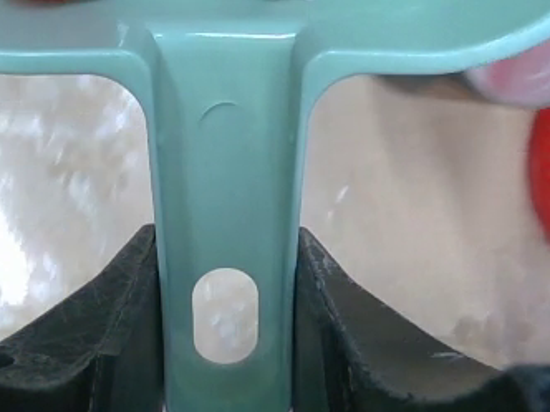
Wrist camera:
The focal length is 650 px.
Does the camera see the spot at pixel 381,275 at a greater distance than the spot at pixel 28,351?
(A) No
(B) Yes
-> (B) Yes
How far away does the spot at pixel 436,356 sit from the point where this was shot?
(A) 2.0 in
(B) 3.2 in
(C) 1.2 in
-> (B) 3.2 in
Is the spot at pixel 469,371 farther from the camera than the spot at pixel 103,201, or is it the other way around?
(A) the spot at pixel 469,371
(B) the spot at pixel 103,201
-> (B) the spot at pixel 103,201
Give me the depth of the spot at pixel 131,184.
(A) 7.4 in
(B) 56.4 in
(C) 28.6 in
(D) 14.5 in
-> (D) 14.5 in
depth of the spot at pixel 32,73
(A) 3.9 in
(B) 2.2 in
-> (A) 3.9 in
